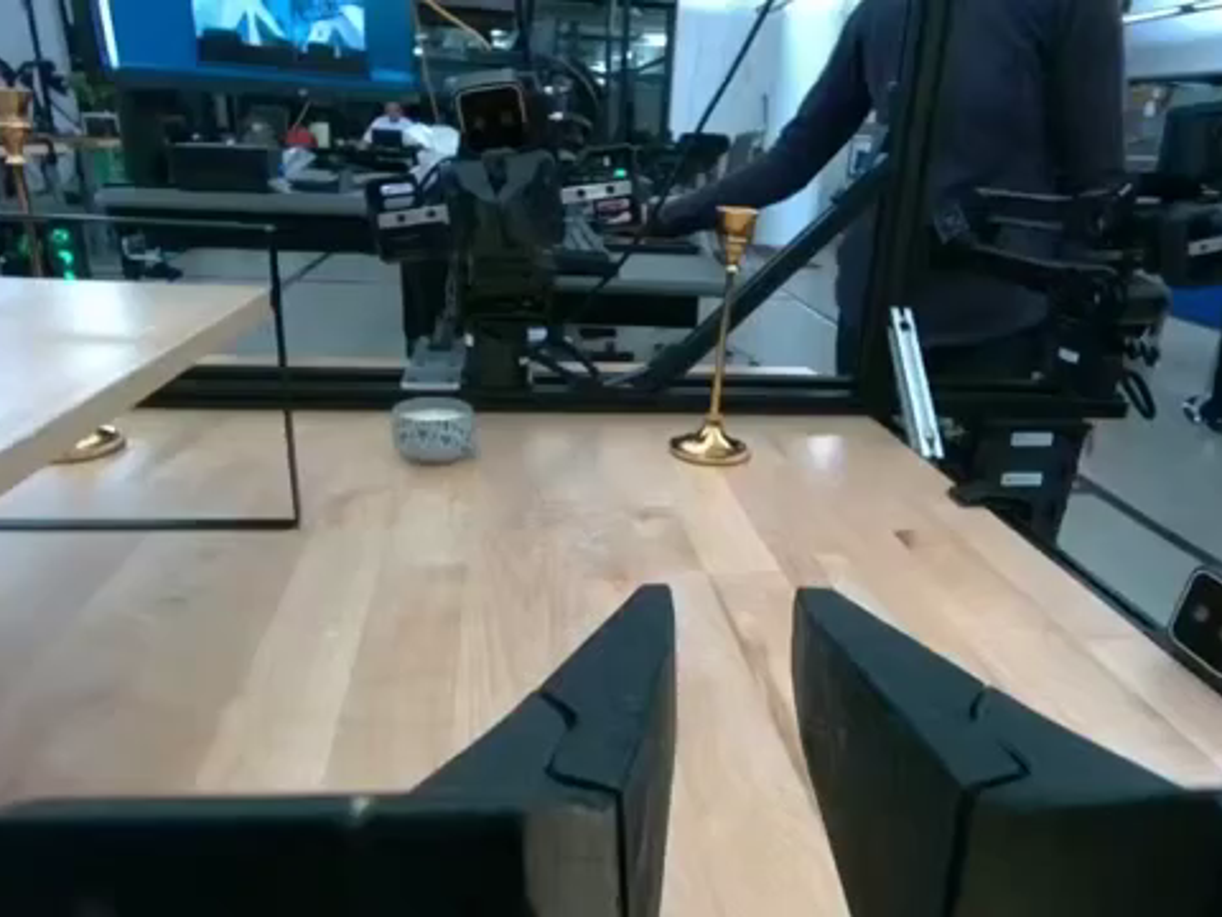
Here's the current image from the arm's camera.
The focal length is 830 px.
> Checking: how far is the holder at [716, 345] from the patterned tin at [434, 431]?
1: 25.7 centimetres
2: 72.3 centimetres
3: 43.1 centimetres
1
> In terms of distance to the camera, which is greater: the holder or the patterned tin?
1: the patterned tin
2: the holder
2
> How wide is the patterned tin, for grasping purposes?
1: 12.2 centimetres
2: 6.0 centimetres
2
